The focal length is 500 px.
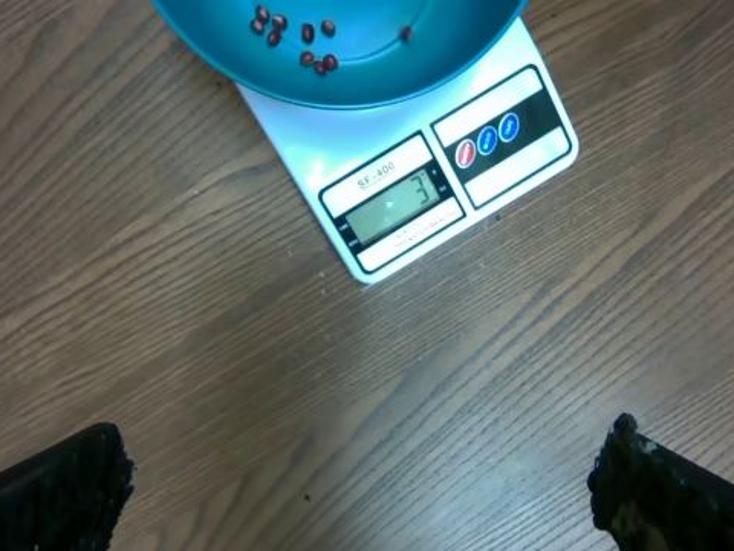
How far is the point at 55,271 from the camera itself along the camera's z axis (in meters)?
0.294

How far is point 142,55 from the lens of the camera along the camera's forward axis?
11.19 inches

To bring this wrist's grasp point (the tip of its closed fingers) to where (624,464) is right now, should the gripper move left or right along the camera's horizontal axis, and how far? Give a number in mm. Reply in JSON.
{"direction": "right", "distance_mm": 48}

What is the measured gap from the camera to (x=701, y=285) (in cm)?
31.8

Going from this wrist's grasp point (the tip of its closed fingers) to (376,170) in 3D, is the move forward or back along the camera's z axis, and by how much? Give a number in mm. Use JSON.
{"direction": "forward", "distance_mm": 183}

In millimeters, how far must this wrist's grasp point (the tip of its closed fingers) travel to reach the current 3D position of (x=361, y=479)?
244

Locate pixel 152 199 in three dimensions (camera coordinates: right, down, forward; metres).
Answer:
(-0.126, -0.045, 0.293)

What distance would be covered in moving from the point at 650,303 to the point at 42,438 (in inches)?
15.42

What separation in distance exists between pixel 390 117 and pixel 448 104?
0.109ft

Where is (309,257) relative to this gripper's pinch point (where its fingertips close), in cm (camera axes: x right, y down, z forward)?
(-3.5, -4.5, 20.7)

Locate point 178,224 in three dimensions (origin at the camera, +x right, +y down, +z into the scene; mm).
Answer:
(-112, -30, 295)

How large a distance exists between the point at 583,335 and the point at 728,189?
5.18 inches

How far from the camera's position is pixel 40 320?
0.973 ft

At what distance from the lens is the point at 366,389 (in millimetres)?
312

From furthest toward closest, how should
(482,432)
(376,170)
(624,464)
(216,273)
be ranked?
(482,432)
(216,273)
(376,170)
(624,464)

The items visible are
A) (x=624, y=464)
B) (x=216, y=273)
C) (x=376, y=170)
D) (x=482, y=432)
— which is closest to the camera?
(x=624, y=464)

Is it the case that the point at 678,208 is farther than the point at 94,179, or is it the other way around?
the point at 678,208

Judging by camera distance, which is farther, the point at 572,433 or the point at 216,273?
the point at 572,433

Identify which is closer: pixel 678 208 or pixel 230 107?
pixel 230 107

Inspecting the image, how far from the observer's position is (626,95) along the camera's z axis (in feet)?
0.991

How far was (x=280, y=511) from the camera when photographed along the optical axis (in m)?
0.318

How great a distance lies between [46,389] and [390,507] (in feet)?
0.743

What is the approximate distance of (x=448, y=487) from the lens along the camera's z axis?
1.059ft

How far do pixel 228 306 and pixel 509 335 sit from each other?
0.176 m

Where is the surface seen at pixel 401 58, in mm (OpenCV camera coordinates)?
(18, -114, 261)

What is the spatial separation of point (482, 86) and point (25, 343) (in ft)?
1.007

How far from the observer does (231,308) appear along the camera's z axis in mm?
302
